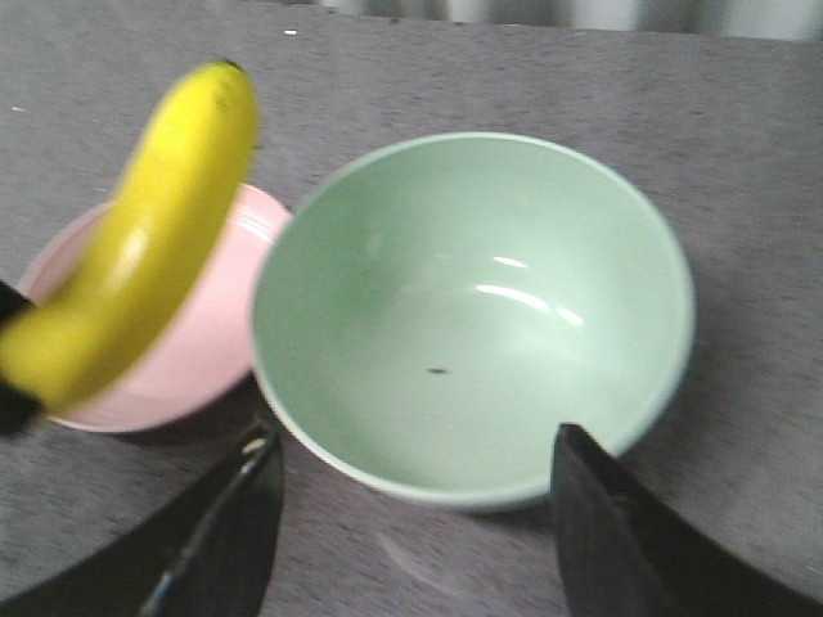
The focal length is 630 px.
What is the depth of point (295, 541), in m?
0.32
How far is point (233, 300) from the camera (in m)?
0.42
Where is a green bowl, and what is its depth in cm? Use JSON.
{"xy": [472, 292], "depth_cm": 37.5}
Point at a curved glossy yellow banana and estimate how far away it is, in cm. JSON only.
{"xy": [67, 347], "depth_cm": 20.8}
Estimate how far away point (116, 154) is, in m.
0.54
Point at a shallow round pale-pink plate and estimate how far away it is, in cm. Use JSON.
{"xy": [198, 359], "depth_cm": 39.3}
